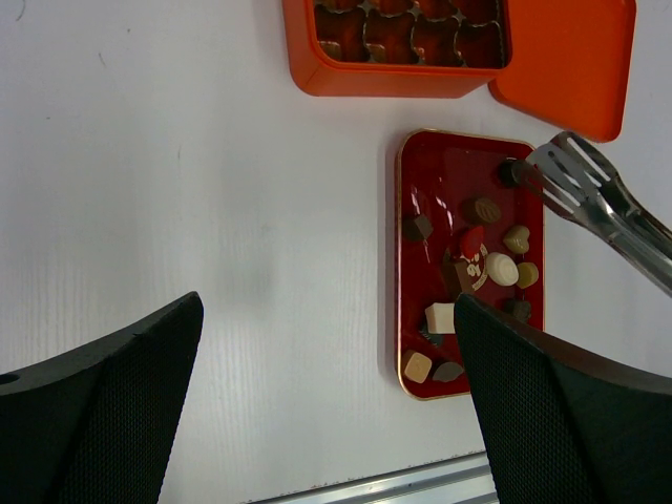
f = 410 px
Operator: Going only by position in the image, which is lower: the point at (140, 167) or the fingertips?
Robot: the fingertips
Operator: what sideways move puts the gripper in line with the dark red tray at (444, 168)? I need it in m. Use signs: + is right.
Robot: +0.107
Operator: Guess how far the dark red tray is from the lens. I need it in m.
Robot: 0.389
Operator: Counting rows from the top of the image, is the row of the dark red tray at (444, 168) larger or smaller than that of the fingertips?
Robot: smaller
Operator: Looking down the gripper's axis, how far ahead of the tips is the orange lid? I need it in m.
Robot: 0.353
